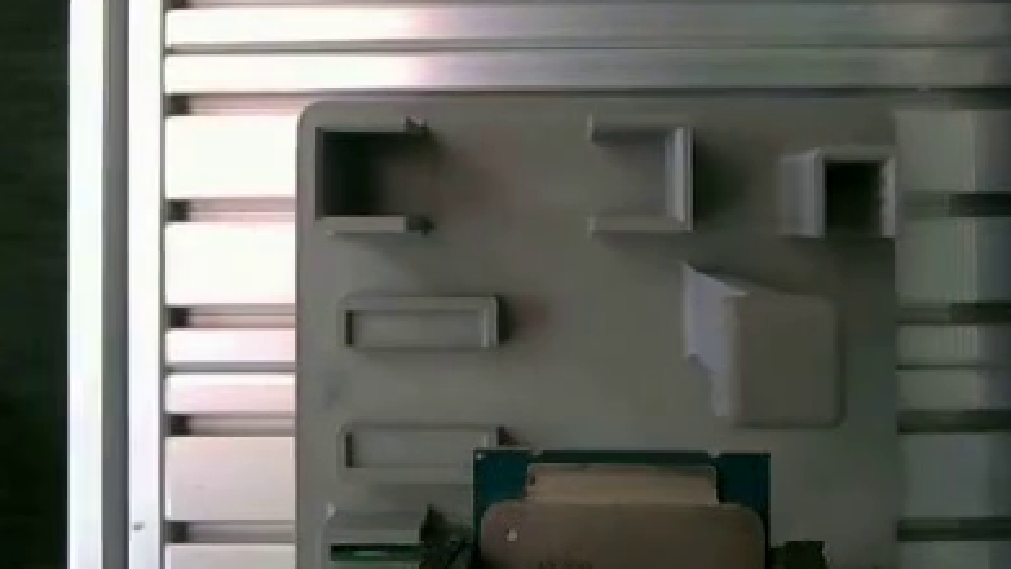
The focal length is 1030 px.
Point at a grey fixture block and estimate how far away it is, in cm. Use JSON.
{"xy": [761, 342], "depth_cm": 23.3}
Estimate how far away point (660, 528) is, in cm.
15.2
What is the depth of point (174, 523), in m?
0.384
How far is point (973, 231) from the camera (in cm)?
37.8
